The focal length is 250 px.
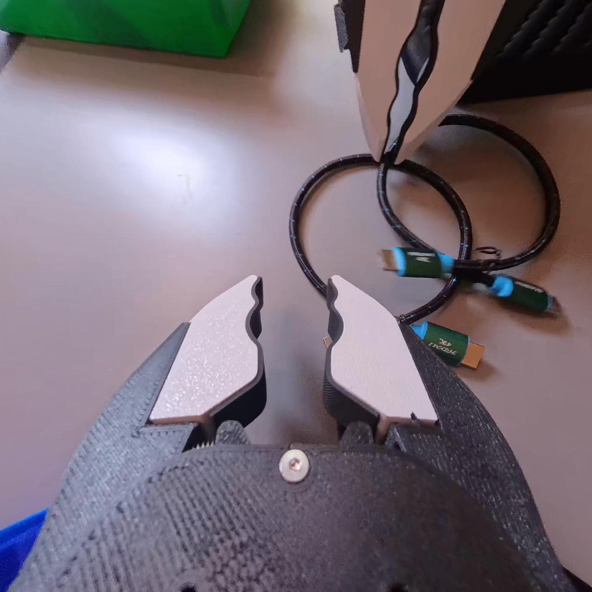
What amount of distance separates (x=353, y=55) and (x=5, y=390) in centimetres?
30.1

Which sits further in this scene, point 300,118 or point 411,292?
point 300,118

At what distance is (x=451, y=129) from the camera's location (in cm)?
20.4

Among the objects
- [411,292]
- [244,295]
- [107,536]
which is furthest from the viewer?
[411,292]

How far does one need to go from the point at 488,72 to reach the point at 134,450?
1.030 feet

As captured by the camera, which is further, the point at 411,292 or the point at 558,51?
the point at 558,51

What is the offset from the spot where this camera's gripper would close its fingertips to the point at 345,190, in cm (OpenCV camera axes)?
(3.9, -7.4, 5.0)

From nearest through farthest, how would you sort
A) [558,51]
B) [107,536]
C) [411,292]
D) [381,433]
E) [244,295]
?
[107,536]
[381,433]
[244,295]
[411,292]
[558,51]

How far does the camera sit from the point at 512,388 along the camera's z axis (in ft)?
0.489

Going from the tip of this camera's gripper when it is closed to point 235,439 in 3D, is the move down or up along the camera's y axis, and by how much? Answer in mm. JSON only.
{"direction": "down", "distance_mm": 42}

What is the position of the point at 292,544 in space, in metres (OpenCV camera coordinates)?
(-0.001, 0.040, 0.040)

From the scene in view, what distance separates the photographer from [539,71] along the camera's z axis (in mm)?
196

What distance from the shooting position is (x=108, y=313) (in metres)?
0.177

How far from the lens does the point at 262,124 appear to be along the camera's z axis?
0.218 metres

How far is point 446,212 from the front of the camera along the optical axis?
0.184 meters

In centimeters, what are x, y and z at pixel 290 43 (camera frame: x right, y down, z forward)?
(-0.5, -24.8, 24.4)

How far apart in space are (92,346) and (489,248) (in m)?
0.284

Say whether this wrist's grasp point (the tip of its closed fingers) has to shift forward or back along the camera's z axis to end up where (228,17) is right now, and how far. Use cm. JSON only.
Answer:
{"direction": "forward", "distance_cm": 6.7}

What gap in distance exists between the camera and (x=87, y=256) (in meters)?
0.191

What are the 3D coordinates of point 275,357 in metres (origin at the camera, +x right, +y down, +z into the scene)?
(-0.013, 0.040, 0.162)

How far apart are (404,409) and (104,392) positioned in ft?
0.606

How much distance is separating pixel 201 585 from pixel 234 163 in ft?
0.767

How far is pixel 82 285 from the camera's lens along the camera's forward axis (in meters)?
0.185

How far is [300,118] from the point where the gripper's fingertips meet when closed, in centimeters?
16.4

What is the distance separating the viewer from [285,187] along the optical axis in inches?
7.82

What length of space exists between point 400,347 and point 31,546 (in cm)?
18.0

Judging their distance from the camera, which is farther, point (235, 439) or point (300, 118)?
point (300, 118)
